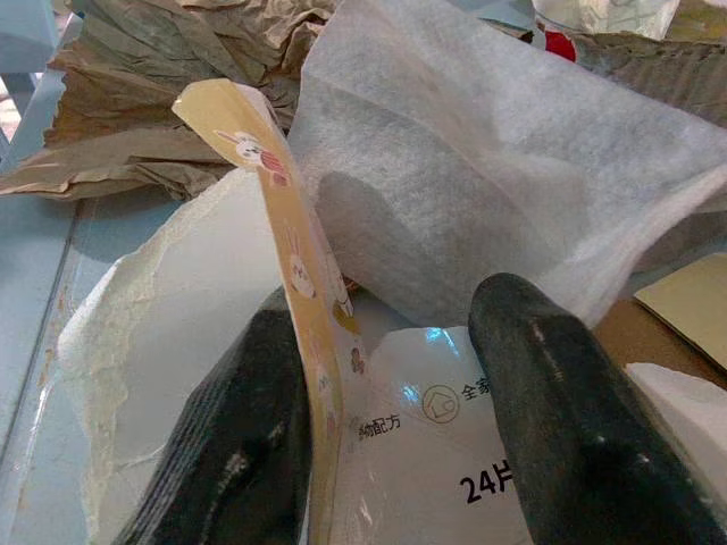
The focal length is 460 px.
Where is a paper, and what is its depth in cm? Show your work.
Position in the image: (462, 156)
Endpoints: (300, 102), (638, 257)
Span in the image = √((638 - 300)² + (257 - 102)²) = 372 px
Physical span ≈ 9.3 cm
Depth = focal length · physical span / span in the image = 460 · 9.3 / 372 = 11.5 cm
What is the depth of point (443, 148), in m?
0.118
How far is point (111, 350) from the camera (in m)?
0.093
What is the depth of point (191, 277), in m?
0.098
